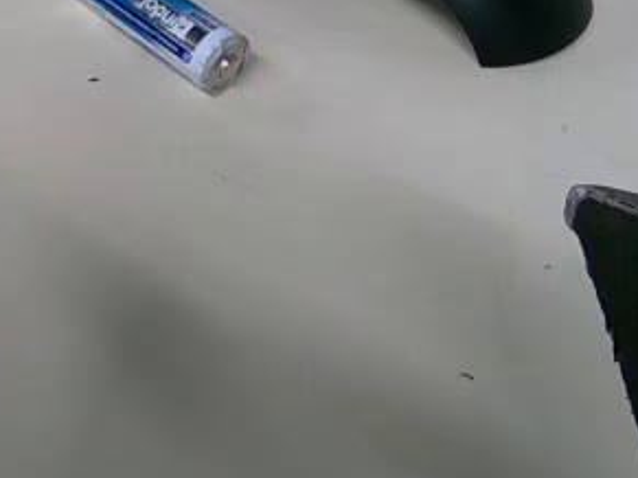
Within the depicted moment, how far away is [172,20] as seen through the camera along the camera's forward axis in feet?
0.579

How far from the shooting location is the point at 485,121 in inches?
7.03

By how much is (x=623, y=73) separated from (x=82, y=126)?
11.6cm

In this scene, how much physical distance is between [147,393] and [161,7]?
3.51 inches

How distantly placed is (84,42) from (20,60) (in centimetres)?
1.4

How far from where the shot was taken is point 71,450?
0.115 meters

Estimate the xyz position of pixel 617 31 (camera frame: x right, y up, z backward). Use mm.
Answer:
(68, 48, -204)

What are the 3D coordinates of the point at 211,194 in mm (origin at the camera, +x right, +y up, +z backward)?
(-20, 8, -157)

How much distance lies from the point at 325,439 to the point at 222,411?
0.60 inches

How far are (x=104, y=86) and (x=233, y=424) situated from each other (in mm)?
80

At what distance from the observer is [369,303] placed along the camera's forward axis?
14.3 cm

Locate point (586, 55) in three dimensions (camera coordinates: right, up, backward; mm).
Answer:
(58, 41, -197)

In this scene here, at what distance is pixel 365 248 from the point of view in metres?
0.151

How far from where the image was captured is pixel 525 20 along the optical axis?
0.192 metres

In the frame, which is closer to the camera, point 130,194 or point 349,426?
point 349,426

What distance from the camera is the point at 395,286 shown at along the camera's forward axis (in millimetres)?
146

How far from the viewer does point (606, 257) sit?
0.329 feet

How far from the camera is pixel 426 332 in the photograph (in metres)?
0.138

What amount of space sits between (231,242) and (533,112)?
7.2 cm
